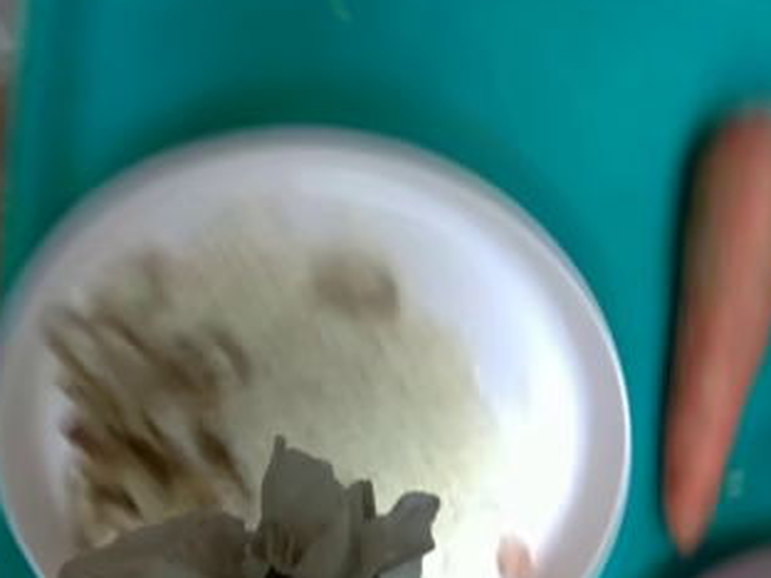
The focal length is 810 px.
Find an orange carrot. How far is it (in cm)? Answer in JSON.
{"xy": [752, 193], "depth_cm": 20.0}
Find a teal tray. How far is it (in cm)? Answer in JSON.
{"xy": [522, 18], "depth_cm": 21.6}
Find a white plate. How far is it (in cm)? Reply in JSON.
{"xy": [488, 277], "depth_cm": 23.1}
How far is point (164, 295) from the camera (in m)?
0.235
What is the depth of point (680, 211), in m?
0.227
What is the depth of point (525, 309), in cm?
23.3
